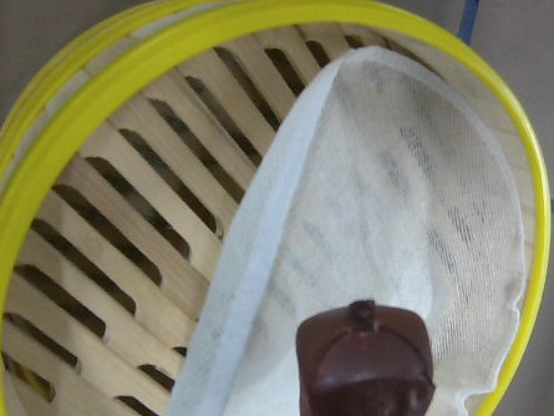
> Distance between pixel column 517, row 275 and pixel column 224, row 244 please
Give it in inches. Reply in plain English.
The segment joining pixel column 517, row 275 and pixel column 224, row 244 has a length of 5.1 in.
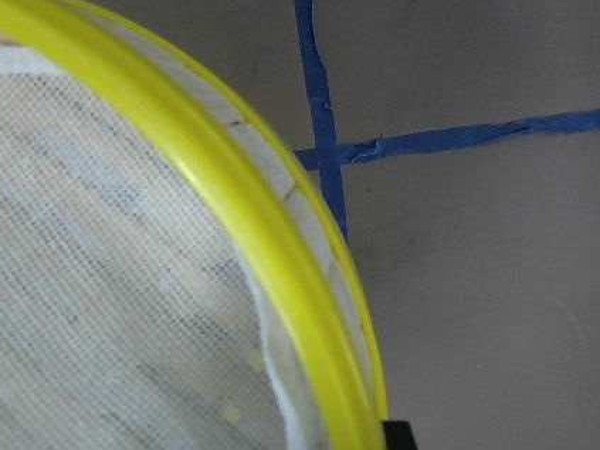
> Distance between pixel column 463, row 134 and pixel column 134, row 46 please
Give it in inches. Reply in plain English.
The segment joining pixel column 463, row 134 and pixel column 134, row 46 has a length of 8.1 in.
